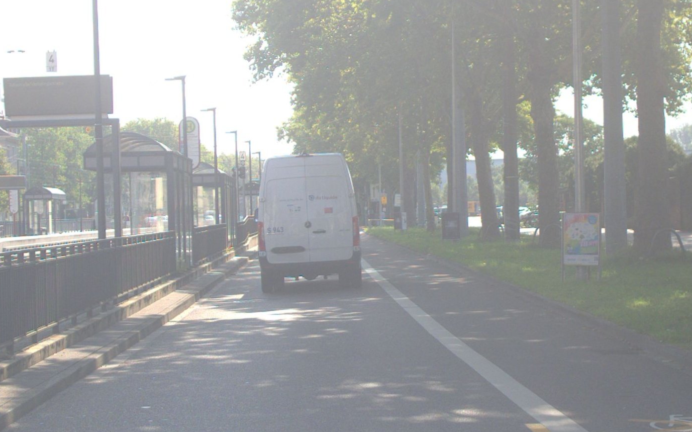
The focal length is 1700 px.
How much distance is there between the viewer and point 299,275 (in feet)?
108

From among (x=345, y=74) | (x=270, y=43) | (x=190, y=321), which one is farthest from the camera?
(x=345, y=74)

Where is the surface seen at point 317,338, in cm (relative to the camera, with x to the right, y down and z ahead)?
(-35, 149, 2085)

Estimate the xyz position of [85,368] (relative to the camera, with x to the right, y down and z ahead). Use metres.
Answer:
(-2.44, 1.43, 15.93)

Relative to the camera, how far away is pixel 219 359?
17.9m

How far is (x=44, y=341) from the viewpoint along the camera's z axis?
57.0 ft

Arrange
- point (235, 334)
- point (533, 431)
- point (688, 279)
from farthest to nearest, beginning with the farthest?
1. point (688, 279)
2. point (235, 334)
3. point (533, 431)

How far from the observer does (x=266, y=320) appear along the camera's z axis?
2481 cm

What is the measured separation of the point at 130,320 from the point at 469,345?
230 inches

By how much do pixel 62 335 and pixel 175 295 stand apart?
38.6ft

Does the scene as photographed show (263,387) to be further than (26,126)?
No

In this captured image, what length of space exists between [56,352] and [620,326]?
700cm

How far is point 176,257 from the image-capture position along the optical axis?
31842 mm

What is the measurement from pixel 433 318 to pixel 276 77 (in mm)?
24659

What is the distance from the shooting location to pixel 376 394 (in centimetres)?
1425

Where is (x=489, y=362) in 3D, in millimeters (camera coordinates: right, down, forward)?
(1427, 1441, 16922)

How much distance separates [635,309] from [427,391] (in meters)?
8.49

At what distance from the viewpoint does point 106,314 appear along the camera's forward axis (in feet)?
71.6

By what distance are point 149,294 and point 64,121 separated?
3084 mm

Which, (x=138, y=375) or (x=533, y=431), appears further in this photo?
(x=138, y=375)

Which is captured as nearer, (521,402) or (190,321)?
(521,402)

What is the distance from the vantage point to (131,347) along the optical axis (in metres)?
19.1

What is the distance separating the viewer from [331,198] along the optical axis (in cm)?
3184
